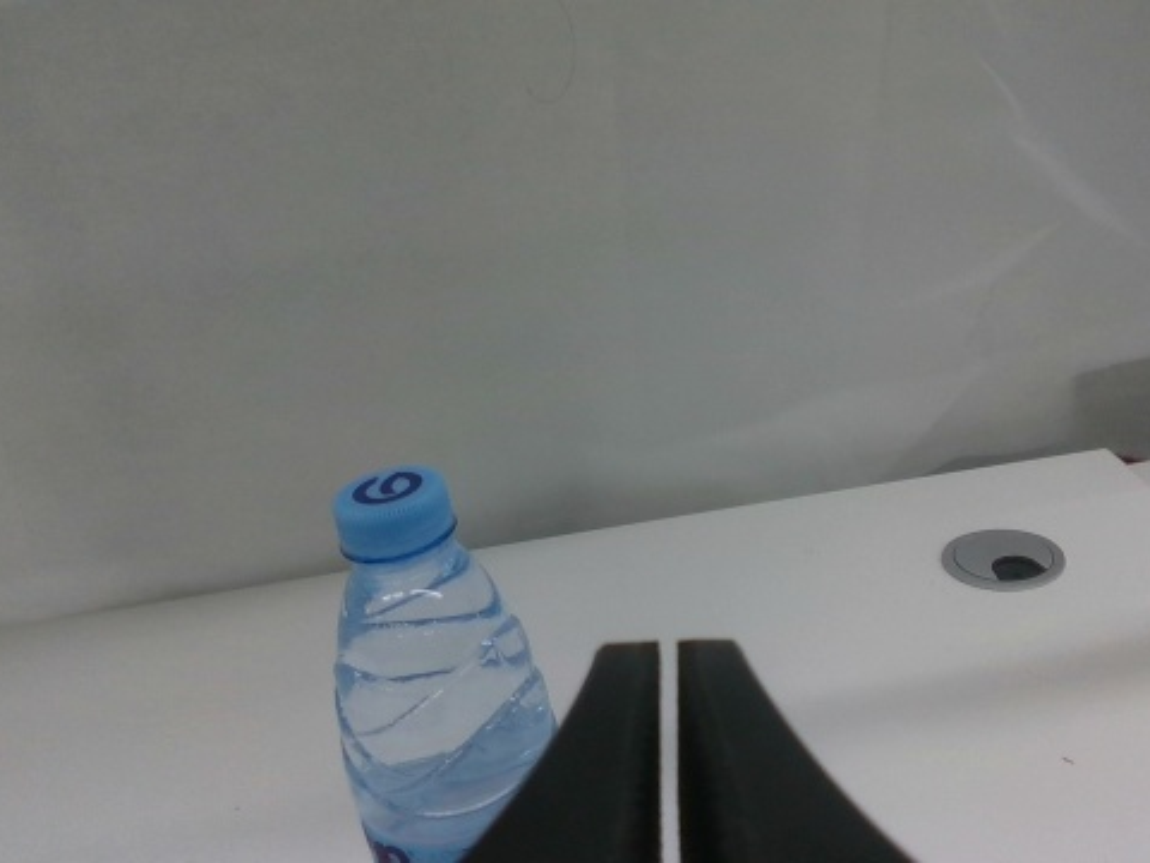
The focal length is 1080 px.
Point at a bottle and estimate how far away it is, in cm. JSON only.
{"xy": [446, 720], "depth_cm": 28.9}
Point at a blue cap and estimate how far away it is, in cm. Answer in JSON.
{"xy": [391, 507], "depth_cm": 27.5}
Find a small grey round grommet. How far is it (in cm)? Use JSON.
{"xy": [995, 559], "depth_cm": 53.2}
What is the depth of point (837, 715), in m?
0.436
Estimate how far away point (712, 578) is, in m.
0.560
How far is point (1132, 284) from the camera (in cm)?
63.4
